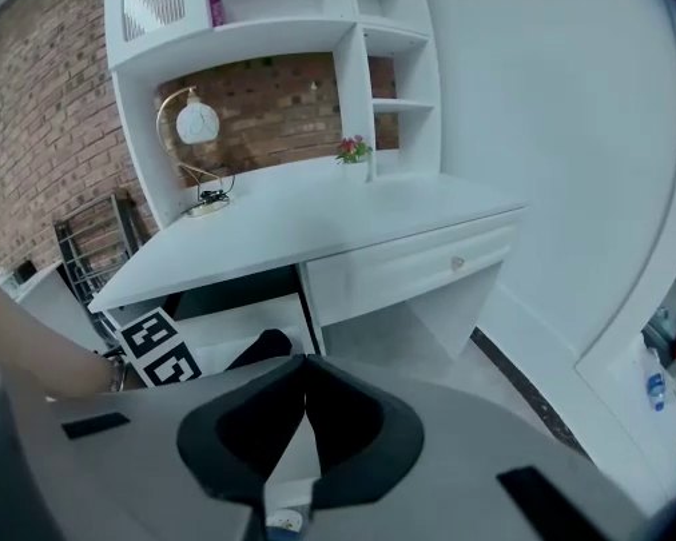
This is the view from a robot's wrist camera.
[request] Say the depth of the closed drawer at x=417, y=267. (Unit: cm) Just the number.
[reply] 39.6
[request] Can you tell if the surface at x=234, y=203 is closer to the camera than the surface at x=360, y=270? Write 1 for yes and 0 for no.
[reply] 0
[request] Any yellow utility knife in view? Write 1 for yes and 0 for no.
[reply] 0
